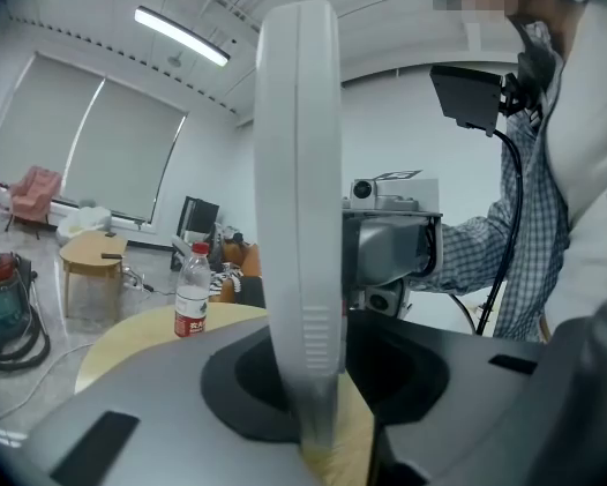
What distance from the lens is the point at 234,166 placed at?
9.954ft

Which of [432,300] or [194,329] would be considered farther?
[432,300]

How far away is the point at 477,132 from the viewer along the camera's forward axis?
79.2 cm

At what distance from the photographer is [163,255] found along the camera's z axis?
267.7cm

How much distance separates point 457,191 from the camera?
919 mm

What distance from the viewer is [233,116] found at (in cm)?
306.6

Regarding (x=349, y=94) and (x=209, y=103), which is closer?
(x=349, y=94)

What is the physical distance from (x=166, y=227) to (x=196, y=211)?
0.945 m

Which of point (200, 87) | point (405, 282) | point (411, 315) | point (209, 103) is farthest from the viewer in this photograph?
point (209, 103)

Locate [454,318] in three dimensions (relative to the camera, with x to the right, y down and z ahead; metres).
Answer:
(0.991, 0.535, 0.897)

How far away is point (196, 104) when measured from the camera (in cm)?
254.7

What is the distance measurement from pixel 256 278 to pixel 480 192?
5.773 ft

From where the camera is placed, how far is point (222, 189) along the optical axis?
3.250 meters

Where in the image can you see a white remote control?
[298, 221]

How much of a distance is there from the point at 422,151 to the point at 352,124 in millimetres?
779

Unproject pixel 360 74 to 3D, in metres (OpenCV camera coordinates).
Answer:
(0.540, -1.733, 1.283)

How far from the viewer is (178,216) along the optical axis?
299.1 cm

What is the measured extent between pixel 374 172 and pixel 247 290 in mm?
1347
